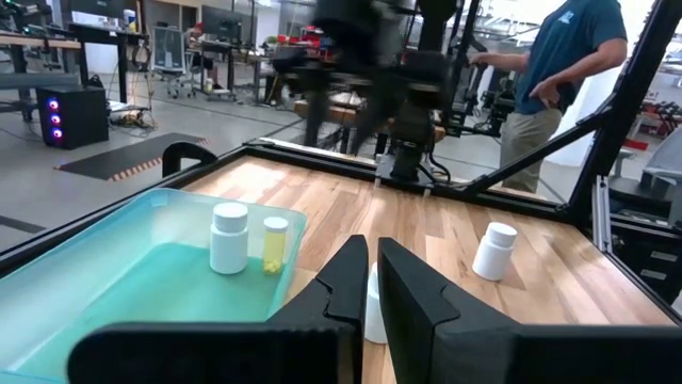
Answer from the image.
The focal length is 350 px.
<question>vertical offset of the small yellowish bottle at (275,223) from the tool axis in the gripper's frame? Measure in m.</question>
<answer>0.104 down</answer>
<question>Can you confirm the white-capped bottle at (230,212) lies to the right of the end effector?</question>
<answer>No</answer>
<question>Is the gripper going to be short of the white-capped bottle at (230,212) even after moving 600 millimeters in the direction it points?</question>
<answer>No</answer>
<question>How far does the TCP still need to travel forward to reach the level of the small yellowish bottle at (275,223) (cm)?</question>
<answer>25.1</answer>
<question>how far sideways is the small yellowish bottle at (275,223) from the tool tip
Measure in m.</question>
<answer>0.086 to the left</answer>
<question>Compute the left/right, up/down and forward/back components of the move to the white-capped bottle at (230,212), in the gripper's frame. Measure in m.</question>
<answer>0.132 to the left, 0.088 down, 0.244 forward</answer>
